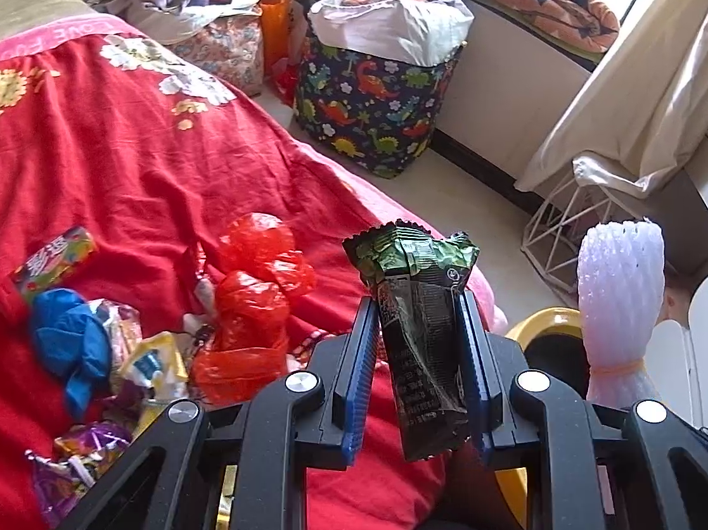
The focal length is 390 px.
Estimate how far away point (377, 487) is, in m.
0.220
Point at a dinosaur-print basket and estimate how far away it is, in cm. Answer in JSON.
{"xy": [375, 109], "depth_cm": 116.8}
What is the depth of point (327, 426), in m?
0.067
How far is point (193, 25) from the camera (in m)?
0.976
